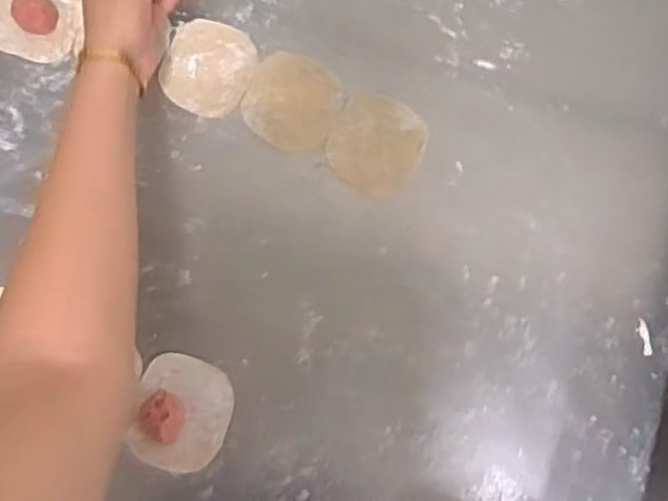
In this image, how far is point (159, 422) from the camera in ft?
1.620

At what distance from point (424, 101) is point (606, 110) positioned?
0.496ft

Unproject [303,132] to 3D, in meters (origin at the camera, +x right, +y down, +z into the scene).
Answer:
(-0.025, -0.097, 0.559)

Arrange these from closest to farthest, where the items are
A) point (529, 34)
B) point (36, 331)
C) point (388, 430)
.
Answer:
1. point (36, 331)
2. point (388, 430)
3. point (529, 34)

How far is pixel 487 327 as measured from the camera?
54.0 cm

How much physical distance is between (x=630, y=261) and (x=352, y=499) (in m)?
0.287

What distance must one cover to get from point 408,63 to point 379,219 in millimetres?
137

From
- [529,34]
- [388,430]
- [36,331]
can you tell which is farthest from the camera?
[529,34]

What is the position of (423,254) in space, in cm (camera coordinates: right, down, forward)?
(7.1, 0.3, 54.7)

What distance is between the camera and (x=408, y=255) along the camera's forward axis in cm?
54.7

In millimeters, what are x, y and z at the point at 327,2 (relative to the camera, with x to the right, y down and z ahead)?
(-6, -213, 579)

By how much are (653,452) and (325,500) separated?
251 mm

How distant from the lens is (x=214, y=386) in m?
0.525

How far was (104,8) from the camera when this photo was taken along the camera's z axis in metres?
0.453

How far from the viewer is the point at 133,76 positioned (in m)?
0.452

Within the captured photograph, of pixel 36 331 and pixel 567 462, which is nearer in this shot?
pixel 36 331

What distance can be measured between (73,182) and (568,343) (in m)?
0.383

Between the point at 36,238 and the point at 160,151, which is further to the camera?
the point at 160,151

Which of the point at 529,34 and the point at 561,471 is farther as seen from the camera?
the point at 529,34

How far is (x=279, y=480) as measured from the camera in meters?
0.515

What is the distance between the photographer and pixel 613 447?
0.533m

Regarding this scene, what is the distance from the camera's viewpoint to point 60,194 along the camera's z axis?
0.382m

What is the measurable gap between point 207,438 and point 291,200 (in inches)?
7.71
